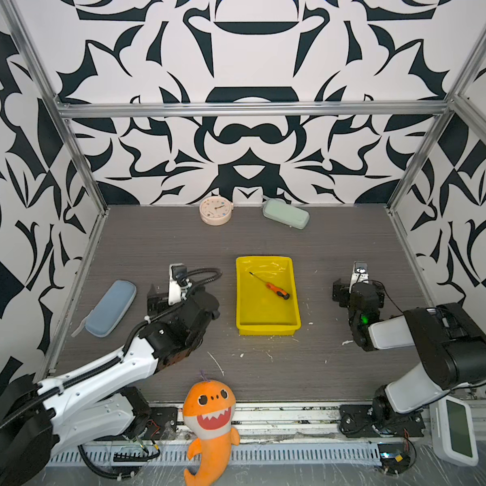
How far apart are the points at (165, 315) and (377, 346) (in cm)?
46.9
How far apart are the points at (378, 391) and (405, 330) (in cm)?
20.0
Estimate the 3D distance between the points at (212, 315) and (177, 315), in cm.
7.2
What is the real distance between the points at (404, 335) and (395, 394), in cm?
14.6
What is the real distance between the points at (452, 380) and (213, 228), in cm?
86.2
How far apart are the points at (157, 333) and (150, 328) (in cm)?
1.7
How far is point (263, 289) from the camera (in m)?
1.002
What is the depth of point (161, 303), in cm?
69.9
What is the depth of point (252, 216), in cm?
120.1
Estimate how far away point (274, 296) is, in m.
0.972
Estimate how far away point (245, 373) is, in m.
0.834
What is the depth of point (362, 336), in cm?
72.3
